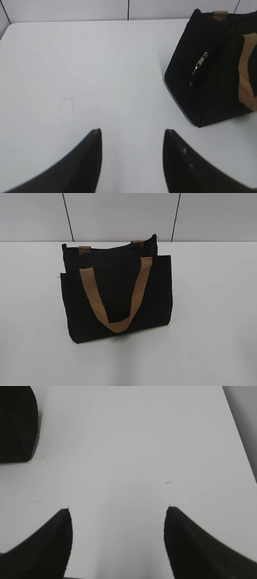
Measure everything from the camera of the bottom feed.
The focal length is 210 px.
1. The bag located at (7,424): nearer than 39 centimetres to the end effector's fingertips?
Yes.
